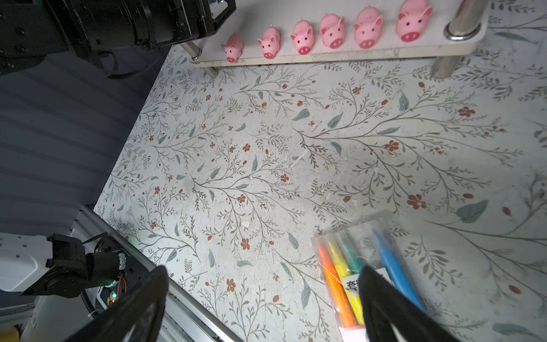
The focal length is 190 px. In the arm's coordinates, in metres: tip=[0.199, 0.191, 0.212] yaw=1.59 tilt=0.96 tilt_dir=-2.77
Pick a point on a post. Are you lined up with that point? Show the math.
Post: pixel (462, 29)
Where the gripper would land if lowered vertically: (324, 262)
Error right in the picture ~ 0.185 m
Error up in the picture ~ 0.217 m
Picture right, in the arm's axes = (cos(yaw), sin(yaw)) = (cos(1.59), sin(1.59)) = (-0.019, 1.000)
Picture up, in the arm's axes = (-sin(yaw), cos(yaw)) = (-1.000, -0.019)
Move = error right * picture right + error up * picture up = 0.185 * (-0.019, 1.000) + 0.217 * (-1.000, -0.019) = (-0.221, 0.181) m
Goal = tip + move = (0.199, 0.191) + (-0.221, 0.181) = (-0.022, 0.372) m
Length of the move = sqrt((-0.221)**2 + 0.181**2) = 0.286 m
Lined up (within 0.02 m)? 0.286 >= 0.02, so no
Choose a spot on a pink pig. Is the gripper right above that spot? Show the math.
Pink pig: pixel (414, 12)
Where the gripper would land if lowered vertically: (324, 262)
Error right in the picture ~ 0.148 m
Error up in the picture ~ 0.248 m
Picture right, in the arm's axes = (cos(yaw), sin(yaw)) = (cos(1.59), sin(1.59)) = (-0.019, 1.000)
Picture up, in the arm's axes = (-sin(yaw), cos(yaw)) = (-1.000, -0.019)
Move = error right * picture right + error up * picture up = 0.148 * (-0.019, 1.000) + 0.248 * (-1.000, -0.019) = (-0.251, 0.143) m
Goal = tip + move = (0.199, 0.191) + (-0.251, 0.143) = (-0.052, 0.334) m
Length of the move = sqrt((-0.251)**2 + 0.143**2) = 0.289 m
Lined up (within 0.02 m)? 0.289 >= 0.02, so no
